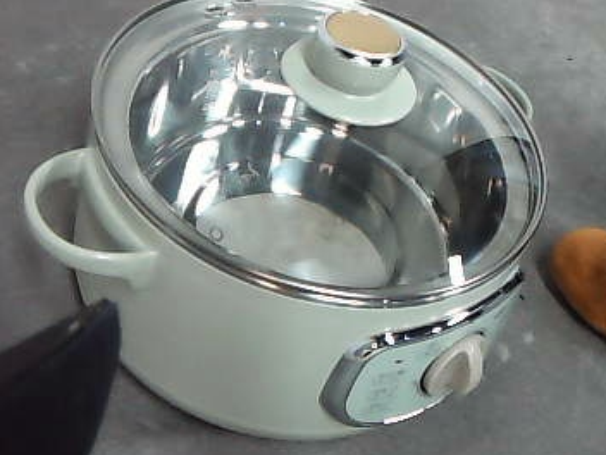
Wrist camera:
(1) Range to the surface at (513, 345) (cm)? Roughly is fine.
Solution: 52 centimeters
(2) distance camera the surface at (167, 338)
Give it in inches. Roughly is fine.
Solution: 15 inches
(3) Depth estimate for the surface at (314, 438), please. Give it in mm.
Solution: 417 millimeters
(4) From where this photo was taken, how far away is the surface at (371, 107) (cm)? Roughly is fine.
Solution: 37 centimeters
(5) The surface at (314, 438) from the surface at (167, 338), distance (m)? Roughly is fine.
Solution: 0.10 meters
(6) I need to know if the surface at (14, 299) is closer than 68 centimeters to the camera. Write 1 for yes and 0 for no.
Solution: 1
